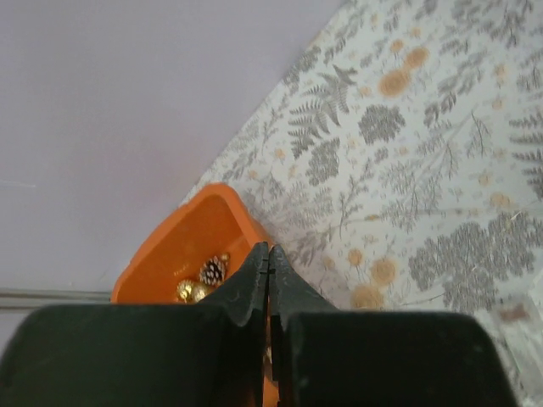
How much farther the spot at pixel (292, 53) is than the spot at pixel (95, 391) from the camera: 20 inches.
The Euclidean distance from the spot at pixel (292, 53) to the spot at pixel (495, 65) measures 12 inches.
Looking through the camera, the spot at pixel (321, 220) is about 18 inches away.
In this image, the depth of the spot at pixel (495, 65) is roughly 15 inches.
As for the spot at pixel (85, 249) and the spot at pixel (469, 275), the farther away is the spot at pixel (85, 249).
